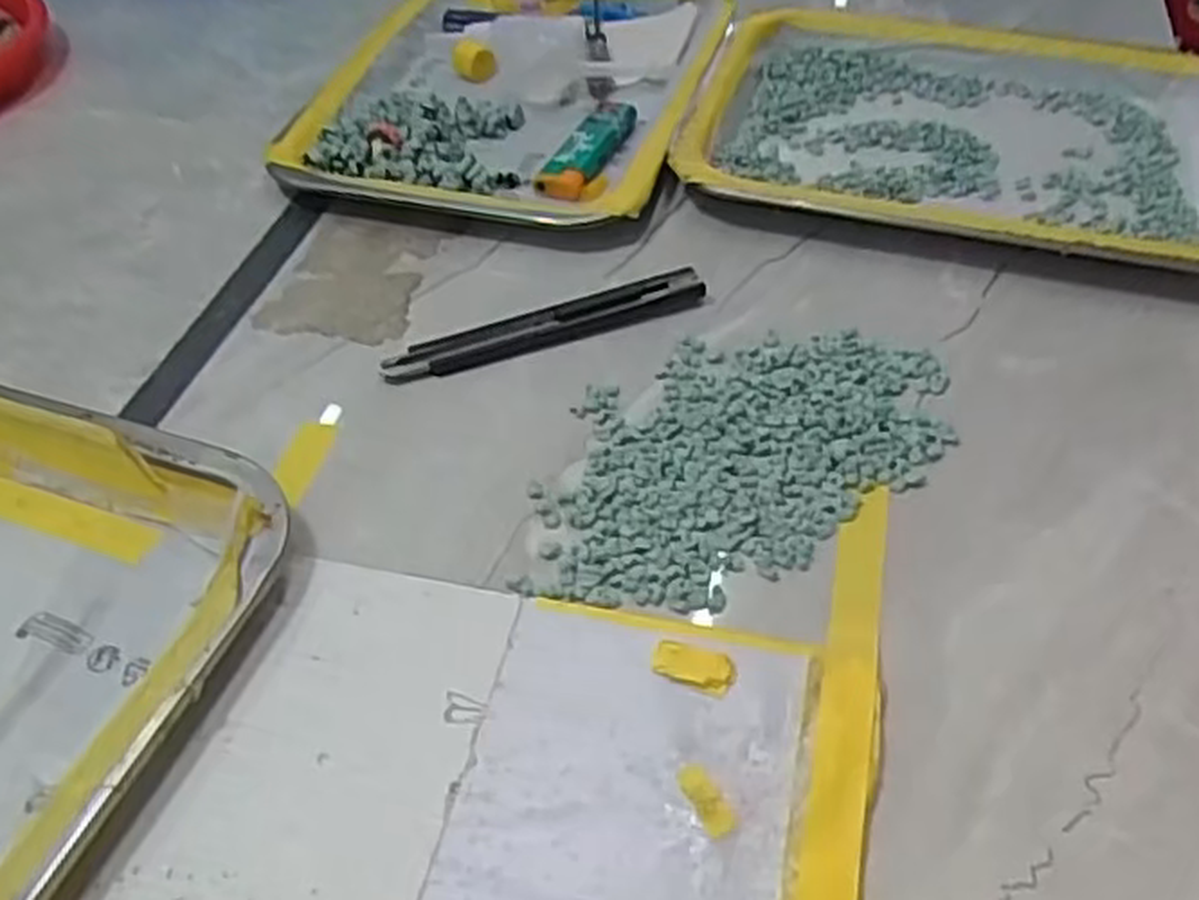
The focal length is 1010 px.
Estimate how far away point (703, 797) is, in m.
0.27
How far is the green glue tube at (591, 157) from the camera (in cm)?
50.2
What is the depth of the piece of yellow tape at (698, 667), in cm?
30.1
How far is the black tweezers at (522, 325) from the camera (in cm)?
41.2
